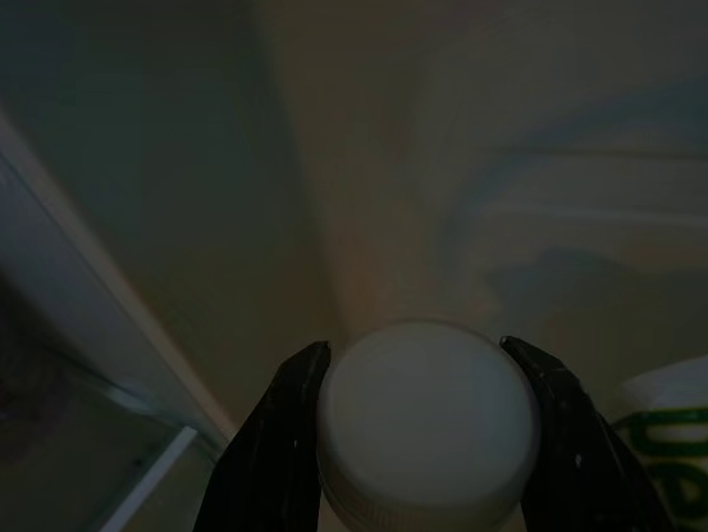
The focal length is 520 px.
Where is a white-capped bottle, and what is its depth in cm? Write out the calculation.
Location: (425, 430)
Endpoints: (319, 465), (528, 475)
Size in pixels = √((528 − 319)² + (475 − 465)²) = 209 px
Actual size ≈ 3.1 cm
Distance = focal length × actual size ÷ size in pixels = 520 × 3.1 ÷ 209 = 7.7 cm
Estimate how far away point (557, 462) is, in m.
0.07
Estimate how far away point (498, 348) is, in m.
0.09
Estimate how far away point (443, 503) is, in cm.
7.2
